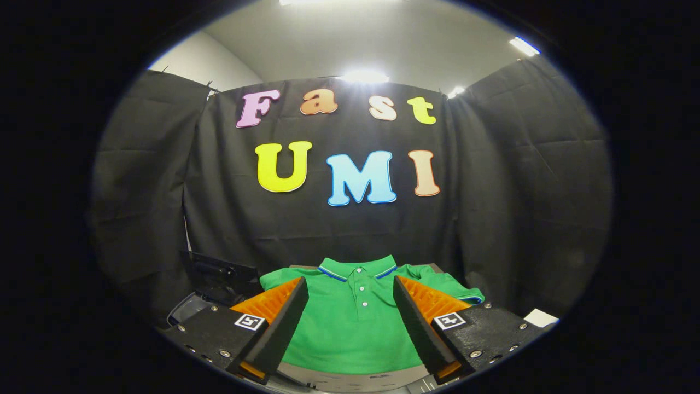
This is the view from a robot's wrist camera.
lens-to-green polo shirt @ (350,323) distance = 20.4 cm.
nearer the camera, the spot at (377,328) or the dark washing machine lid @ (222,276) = The spot at (377,328).
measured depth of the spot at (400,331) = 17.7 cm.
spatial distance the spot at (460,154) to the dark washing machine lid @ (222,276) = 127.7 cm.
